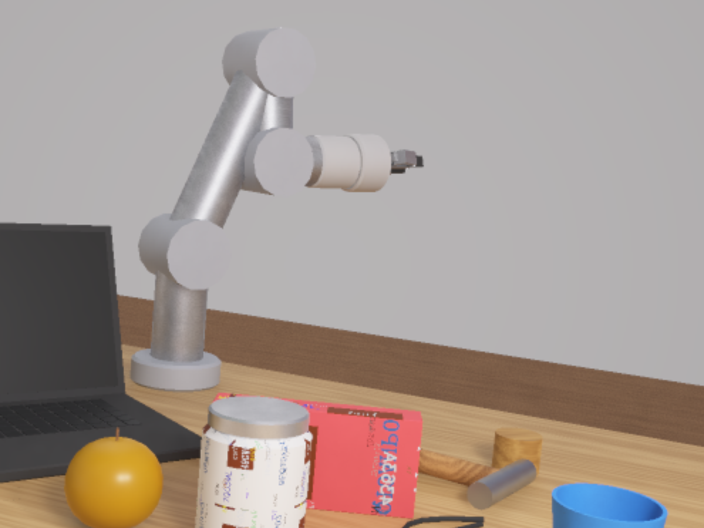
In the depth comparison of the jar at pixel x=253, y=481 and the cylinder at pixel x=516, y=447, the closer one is the jar.
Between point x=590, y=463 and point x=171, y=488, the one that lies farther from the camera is point x=590, y=463.
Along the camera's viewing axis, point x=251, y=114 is 53 inches out.
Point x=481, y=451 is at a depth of 46 inches.
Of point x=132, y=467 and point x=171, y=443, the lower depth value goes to point x=132, y=467.
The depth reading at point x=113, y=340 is 49 inches.
